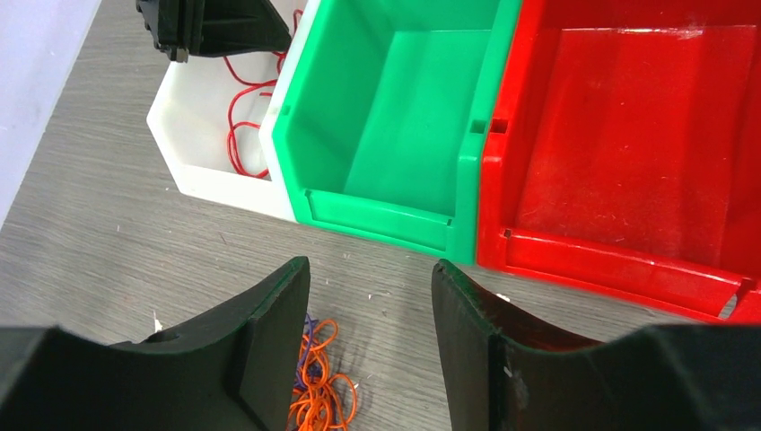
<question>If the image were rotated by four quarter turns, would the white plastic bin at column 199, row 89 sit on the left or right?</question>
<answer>left</answer>
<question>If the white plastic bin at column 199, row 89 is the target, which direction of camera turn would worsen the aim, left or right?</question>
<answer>right</answer>
